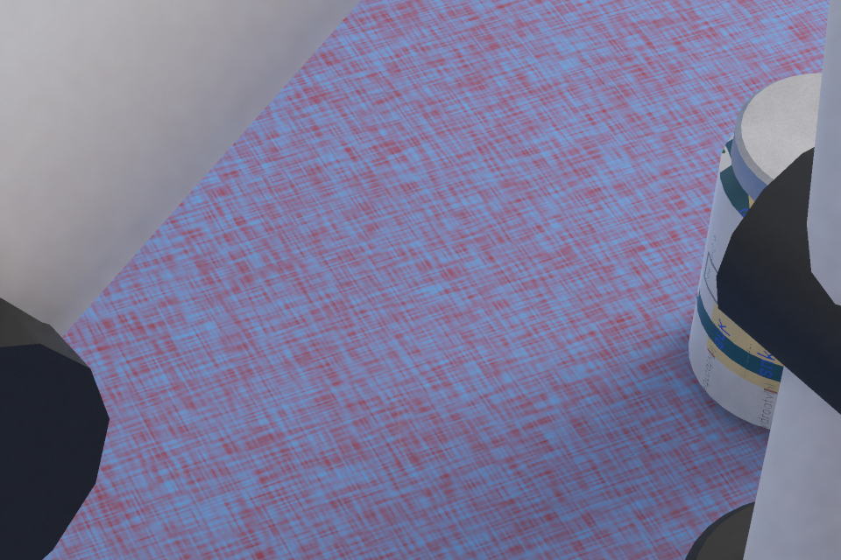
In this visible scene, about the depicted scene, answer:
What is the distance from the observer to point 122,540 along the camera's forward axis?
3.141ft

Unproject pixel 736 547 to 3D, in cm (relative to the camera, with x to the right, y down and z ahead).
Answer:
(10.8, 9.2, 92.3)

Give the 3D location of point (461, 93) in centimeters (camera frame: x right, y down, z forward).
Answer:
(1.7, -7.9, 113.6)

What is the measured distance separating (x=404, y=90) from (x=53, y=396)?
2.166ft

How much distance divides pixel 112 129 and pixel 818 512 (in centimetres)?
41.5

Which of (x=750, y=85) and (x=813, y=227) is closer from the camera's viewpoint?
(x=813, y=227)

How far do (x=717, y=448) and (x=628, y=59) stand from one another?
0.22m

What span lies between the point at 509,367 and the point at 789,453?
204 millimetres

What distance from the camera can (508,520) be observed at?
97.2cm

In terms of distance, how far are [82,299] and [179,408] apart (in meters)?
0.51

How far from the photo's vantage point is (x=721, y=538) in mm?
926

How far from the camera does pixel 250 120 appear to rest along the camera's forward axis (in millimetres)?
504

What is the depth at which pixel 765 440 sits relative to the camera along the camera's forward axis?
3.300ft

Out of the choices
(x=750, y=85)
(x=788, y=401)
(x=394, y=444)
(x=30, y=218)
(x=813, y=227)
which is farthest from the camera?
(x=750, y=85)

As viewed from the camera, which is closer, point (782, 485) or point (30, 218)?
point (30, 218)

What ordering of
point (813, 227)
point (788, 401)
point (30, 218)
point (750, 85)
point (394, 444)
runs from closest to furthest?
1. point (30, 218)
2. point (813, 227)
3. point (788, 401)
4. point (394, 444)
5. point (750, 85)

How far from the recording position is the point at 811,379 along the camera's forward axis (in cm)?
80.0

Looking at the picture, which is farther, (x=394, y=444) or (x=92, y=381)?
(x=394, y=444)

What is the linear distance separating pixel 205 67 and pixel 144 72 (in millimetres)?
11

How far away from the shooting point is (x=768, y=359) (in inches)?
38.49

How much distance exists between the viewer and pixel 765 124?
3.120 feet

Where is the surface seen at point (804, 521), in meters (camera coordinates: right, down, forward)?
(0.121, 0.076, 0.850)

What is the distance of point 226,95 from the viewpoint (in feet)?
1.61
